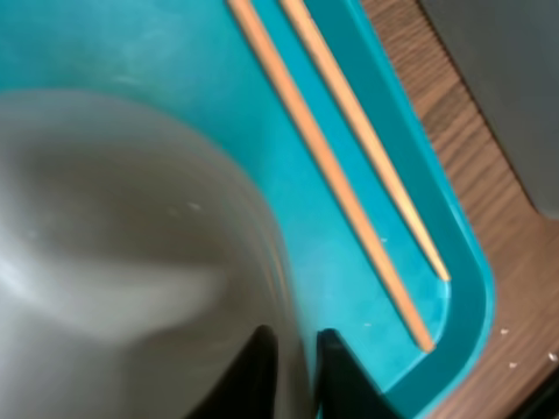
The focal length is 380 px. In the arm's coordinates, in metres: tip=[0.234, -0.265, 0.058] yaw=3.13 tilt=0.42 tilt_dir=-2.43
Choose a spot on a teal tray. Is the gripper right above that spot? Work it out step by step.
Teal tray: pixel (158, 52)
Where the gripper would land: (244, 264)
Error right in the image ≈ -0.030 m
Error up in the image ≈ 0.080 m
Image right, in the arm's axes = (cos(yaw), sin(yaw)) = (cos(3.13), sin(3.13)) = (-1.000, 0.012)
Image up, in the arm's axes = (-sin(yaw), cos(yaw)) = (-0.012, -1.000)
Move = error right × image right + error up × image up = -0.030 × (-1.000, 0.012) + 0.080 × (-0.012, -1.000) = (0.029, -0.080) m
Goal = tip + move = (0.234, -0.265) + (0.029, -0.080) = (0.263, -0.345) m
Length of the move = √(0.029² + (-0.080)²) = 0.085 m
Lined up (within 0.02 m)? 0.085 ≥ 0.02, so no
